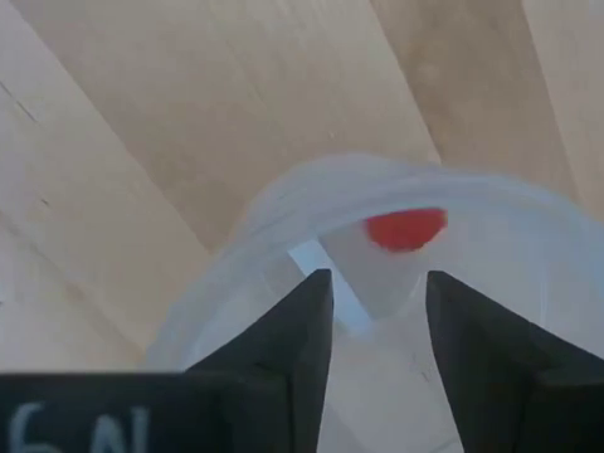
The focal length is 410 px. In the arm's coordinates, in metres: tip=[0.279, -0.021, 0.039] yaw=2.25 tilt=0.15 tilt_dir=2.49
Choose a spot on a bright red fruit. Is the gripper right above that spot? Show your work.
Bright red fruit: at (404, 229)
Spot straight below the gripper: (354, 230)
Offset right in the picture ≈ 0.019 m
Offset up in the picture ≈ 0.000 m
Picture right, in the arm's axes = (cos(yaw), sin(yaw)) = (cos(2.25), sin(2.25)) = (-0.628, 0.778)
Picture up, in the arm's axes = (-sin(yaw), cos(yaw)) = (-0.778, -0.628)
Move = offset right × picture right + offset up × picture up = 0.019 × (-0.628, 0.778) + 0.000 × (-0.778, -0.628) = (-0.012, 0.015) m
Goal = tip + move = (0.279, -0.021) + (-0.012, 0.015) = (0.267, -0.006) m
Distance to move = √((-0.012)² + 0.015²) = 0.019 m
Lined up (within 0.02 m)? 0.019 < 0.02, so yes
